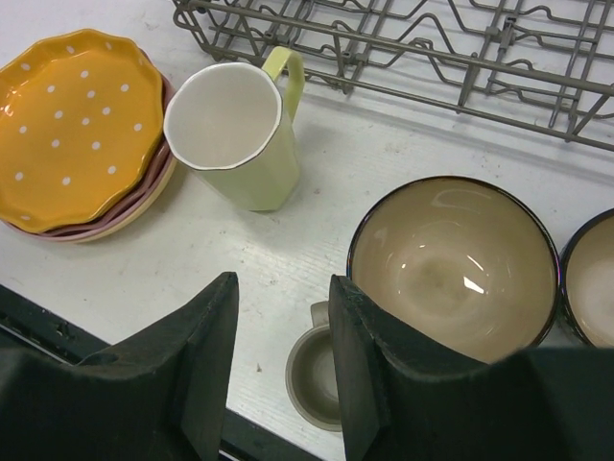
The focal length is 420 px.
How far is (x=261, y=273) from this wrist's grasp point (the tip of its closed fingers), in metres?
0.208

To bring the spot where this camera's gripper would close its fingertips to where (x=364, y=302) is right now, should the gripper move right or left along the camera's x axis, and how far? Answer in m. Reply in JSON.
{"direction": "right", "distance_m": 0.024}

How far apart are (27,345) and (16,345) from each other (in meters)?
0.010

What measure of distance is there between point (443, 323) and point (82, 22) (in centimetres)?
51.5

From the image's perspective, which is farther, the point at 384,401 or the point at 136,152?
the point at 136,152

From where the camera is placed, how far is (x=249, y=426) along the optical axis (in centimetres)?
32.1

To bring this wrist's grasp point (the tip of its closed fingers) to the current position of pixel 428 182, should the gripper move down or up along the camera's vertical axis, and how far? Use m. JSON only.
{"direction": "up", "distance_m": 0.050}

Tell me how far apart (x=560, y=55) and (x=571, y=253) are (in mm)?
202

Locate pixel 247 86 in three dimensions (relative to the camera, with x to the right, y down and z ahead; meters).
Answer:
(-0.041, -0.099, 0.287)

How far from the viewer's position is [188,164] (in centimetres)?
26.6

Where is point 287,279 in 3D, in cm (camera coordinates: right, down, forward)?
(-1.7, 4.1, 34.9)

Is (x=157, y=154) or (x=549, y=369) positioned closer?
(x=549, y=369)

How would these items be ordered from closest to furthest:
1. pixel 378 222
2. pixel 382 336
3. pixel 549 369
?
1. pixel 549 369
2. pixel 382 336
3. pixel 378 222

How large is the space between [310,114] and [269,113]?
0.113 m

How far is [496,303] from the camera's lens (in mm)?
292

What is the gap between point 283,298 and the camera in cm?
34.5

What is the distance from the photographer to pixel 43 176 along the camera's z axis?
363mm

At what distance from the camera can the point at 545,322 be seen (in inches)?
9.83

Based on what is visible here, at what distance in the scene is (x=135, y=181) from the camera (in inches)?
13.24

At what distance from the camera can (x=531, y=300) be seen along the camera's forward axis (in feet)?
0.874

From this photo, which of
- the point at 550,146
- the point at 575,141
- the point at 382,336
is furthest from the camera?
the point at 550,146

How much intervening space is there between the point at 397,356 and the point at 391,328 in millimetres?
18

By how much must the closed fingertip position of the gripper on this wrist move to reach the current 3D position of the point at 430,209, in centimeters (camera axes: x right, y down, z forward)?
(9.7, -3.3, 15.1)

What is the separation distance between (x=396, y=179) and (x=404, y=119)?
5.8cm

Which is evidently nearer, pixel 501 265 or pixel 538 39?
pixel 501 265

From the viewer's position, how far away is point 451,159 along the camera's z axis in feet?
1.170

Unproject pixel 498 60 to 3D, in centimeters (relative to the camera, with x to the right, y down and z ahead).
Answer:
(16.8, -14.9, 37.0)
